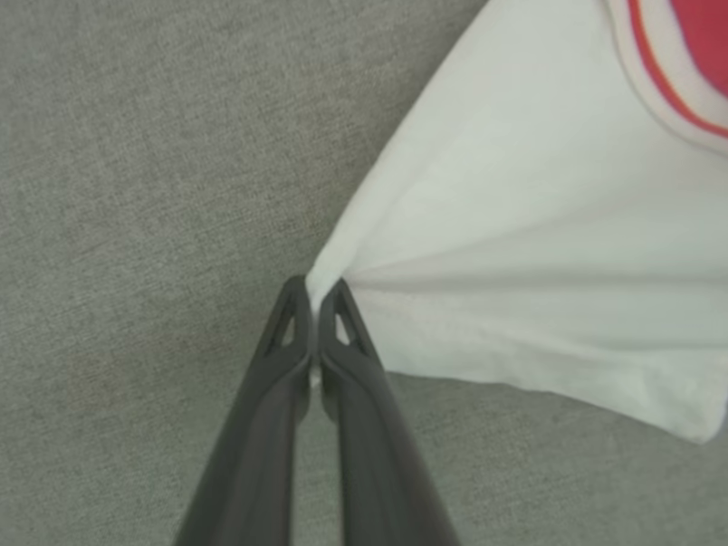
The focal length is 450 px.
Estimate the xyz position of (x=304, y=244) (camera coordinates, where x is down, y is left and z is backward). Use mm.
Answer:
(-8, 17, -122)

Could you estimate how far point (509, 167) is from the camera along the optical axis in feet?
0.402

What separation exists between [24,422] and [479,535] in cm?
14.5

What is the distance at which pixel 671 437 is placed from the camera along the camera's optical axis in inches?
5.23

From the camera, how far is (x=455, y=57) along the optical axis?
4.64 inches

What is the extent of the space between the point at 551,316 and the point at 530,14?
0.080 meters

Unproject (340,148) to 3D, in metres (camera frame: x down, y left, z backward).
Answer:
(-0.034, 0.007, -0.120)

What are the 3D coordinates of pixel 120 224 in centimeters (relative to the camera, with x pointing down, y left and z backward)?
(-1.4, 7.1, -12.1)

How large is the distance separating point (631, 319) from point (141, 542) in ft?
0.527

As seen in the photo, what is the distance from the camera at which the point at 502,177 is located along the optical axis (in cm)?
12.3

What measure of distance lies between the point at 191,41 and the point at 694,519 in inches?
7.78

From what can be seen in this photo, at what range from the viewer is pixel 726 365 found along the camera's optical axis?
0.433 ft

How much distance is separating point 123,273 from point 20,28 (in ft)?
0.270

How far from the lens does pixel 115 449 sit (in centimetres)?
12.9

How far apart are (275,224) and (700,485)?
0.140 meters

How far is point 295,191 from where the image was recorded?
0.121 m

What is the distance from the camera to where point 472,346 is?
12.7 cm

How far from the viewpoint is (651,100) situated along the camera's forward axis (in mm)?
125
